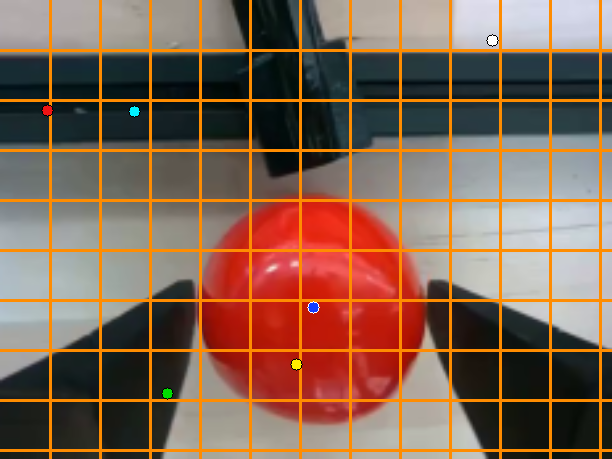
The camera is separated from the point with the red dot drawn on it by four inches.
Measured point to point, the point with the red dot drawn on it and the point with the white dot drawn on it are five inches apart.
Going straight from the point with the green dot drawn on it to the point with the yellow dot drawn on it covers one inch.
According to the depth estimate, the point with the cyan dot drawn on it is four inches from the camera.
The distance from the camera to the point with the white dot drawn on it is five inches.
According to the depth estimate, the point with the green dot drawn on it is three inches from the camera.
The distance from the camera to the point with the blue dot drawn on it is three inches.
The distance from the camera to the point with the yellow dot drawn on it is three inches.
